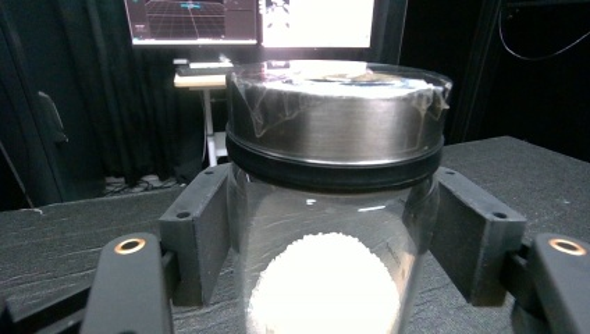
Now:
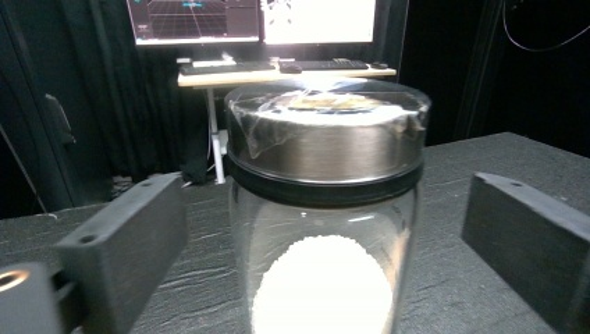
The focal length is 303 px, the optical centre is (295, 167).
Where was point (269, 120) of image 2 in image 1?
[278, 91]
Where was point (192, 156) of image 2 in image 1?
[187, 158]
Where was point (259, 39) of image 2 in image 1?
[257, 42]
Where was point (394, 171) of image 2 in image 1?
[415, 154]
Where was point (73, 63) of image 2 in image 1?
[67, 61]
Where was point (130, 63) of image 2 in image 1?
[126, 63]
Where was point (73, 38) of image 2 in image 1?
[68, 36]
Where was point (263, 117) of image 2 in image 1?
[272, 88]
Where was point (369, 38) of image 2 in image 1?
[366, 43]
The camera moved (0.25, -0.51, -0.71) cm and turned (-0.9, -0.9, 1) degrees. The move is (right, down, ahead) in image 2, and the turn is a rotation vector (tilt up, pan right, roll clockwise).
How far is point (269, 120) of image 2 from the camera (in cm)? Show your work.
Match in image 1: (278, 91)
Lens distortion: small
With the camera's turn undone = (278, 91) rotated by (0.9, 0.9, -1) degrees = (281, 86)
Parallax in y = 86 - 120 = -34 px
Pixels from centre = 86 - 167 = -81 px
Depth = (focal length · move down - pixels from centre · move ahead) / parallax = (303 · (-0.51) - (-81) · (-0.71)) / (-34) = (-154.53 - 57.51) / (-34) = -212.04 / (-34) = 6.2 cm
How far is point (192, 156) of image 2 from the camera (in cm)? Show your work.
Match in image 1: (187, 158)
Lens distortion: small
With the camera's turn undone = (187, 158) rotated by (0.9, 0.9, -1) degrees = (192, 155)
Parallax in y = 155 - 156 = -1 px, too small to triangulate
Depth ≈ 207.6 cm
